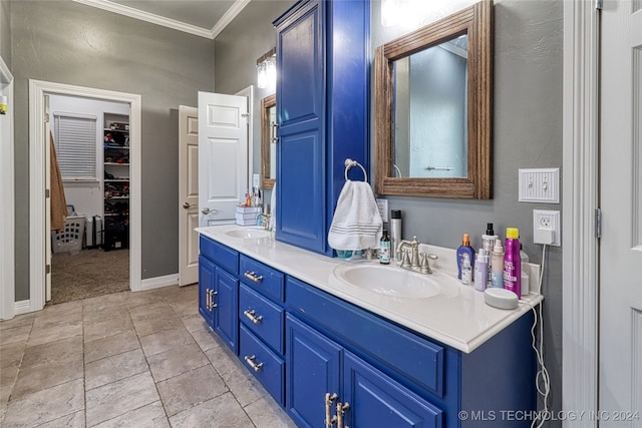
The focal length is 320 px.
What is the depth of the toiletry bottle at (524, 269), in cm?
111.9
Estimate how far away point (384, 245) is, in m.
1.505
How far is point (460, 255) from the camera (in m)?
1.249
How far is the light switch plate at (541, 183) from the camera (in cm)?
110.5
